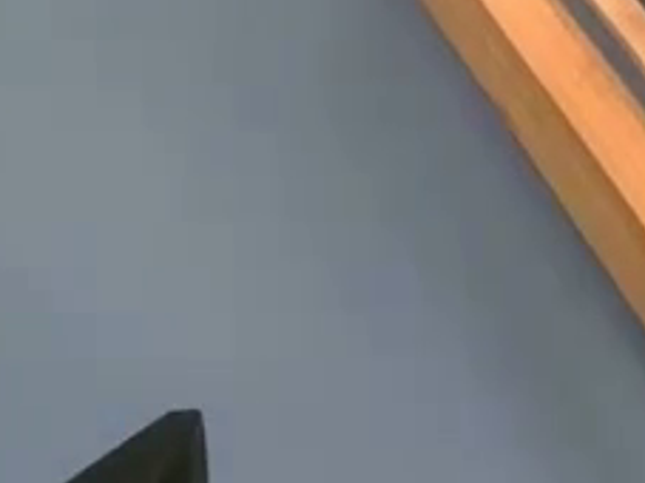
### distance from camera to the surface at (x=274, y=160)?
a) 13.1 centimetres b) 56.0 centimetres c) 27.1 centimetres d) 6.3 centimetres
c)

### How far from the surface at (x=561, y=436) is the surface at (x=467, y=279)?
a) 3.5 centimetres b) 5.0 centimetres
b)

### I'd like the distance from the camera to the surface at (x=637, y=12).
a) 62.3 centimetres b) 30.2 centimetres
b)

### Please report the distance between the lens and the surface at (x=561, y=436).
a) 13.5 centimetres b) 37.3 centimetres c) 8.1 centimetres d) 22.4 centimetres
d)

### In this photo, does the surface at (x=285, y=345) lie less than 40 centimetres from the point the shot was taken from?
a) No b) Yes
b)

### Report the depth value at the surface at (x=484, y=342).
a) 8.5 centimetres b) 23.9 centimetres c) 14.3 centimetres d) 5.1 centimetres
b)

